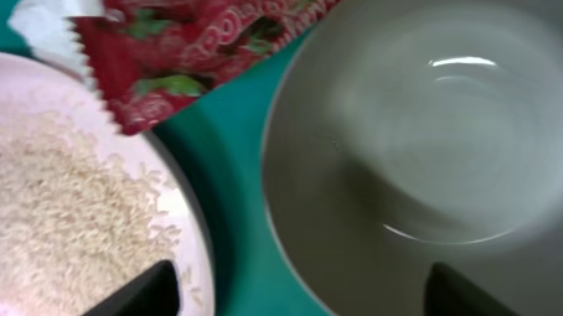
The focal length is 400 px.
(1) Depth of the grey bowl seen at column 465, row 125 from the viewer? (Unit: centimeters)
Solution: 14.1 centimeters.
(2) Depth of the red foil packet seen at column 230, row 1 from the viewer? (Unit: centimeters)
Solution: 9.9 centimeters.
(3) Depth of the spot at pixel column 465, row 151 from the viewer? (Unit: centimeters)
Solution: 14.3 centimeters.
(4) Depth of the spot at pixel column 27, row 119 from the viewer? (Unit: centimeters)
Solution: 18.2 centimeters.
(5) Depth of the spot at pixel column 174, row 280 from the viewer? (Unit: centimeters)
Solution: 9.8 centimeters.
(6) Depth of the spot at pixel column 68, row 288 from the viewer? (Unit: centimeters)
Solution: 19.7 centimeters.
